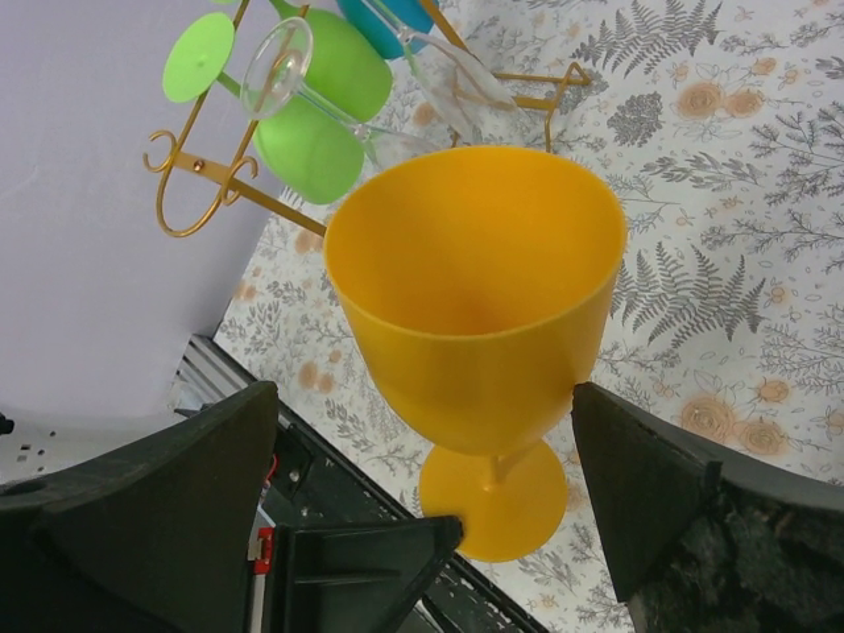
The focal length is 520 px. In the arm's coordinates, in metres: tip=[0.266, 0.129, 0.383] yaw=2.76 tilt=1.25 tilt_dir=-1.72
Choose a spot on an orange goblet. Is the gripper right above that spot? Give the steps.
Orange goblet: pixel (472, 257)
Going straight down, the gripper lands at: (424, 386)
Gap right in the picture ≈ 0.004 m
Gap up in the picture ≈ 0.049 m
Picture right, in the arm's axes = (cos(yaw), sin(yaw)) = (cos(2.76), sin(2.76)) = (-0.928, 0.372)
Picture up, in the arm's axes = (-sin(yaw), cos(yaw)) = (-0.372, -0.928)
Move = gap right × picture right + gap up × picture up = 0.004 × (-0.928, 0.372) + 0.049 × (-0.372, -0.928) = (-0.022, -0.044) m
Goal = tip + move = (0.266, 0.129) + (-0.022, -0.044) = (0.244, 0.085) m
Length of the move = √((-0.022)² + (-0.044)²) = 0.049 m
Lined up (within 0.02 m)? 0.049 ≥ 0.02, so no
